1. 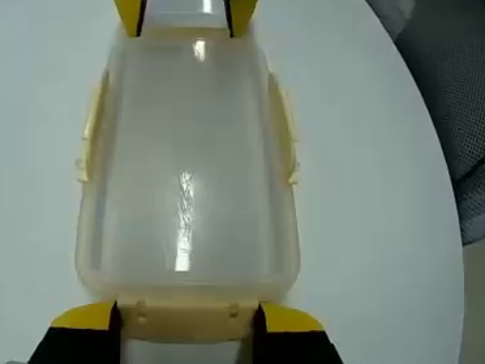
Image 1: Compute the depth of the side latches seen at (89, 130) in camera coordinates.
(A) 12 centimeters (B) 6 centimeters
A
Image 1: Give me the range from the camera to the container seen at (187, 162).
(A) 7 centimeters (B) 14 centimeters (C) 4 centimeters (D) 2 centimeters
B
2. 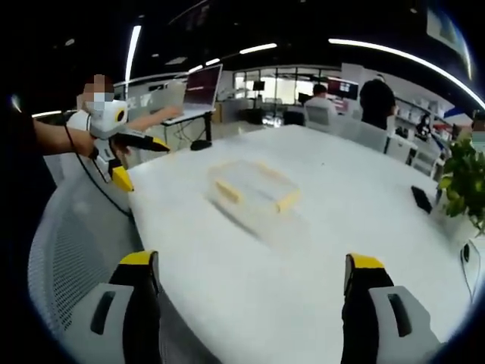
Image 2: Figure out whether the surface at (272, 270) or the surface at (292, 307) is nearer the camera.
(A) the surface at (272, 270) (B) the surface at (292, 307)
B
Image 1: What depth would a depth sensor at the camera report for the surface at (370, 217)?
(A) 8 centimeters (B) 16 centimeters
B
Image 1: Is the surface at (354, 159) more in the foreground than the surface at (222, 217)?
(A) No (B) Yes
A
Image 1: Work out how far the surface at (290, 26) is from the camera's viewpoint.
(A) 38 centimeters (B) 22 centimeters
B
